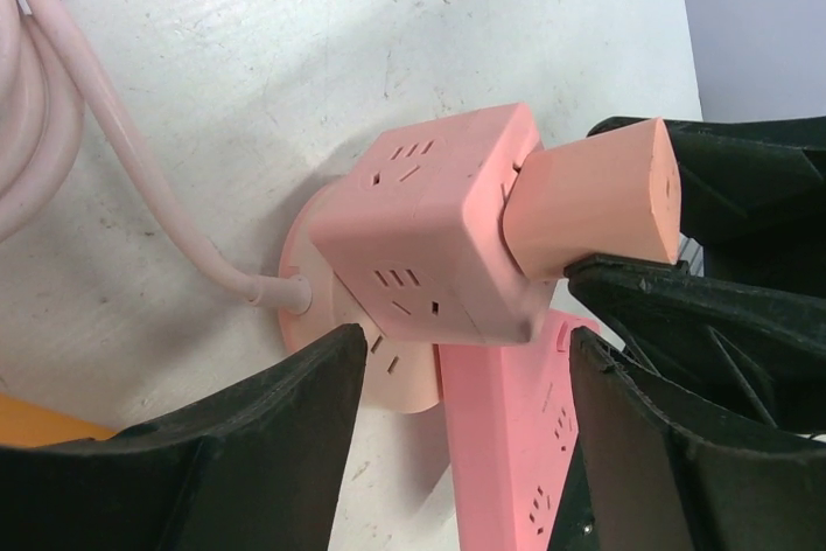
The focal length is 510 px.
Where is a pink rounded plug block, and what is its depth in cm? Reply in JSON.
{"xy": [596, 192], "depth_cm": 12.7}
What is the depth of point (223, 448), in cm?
7.2
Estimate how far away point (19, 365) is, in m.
0.142
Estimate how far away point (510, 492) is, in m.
0.210
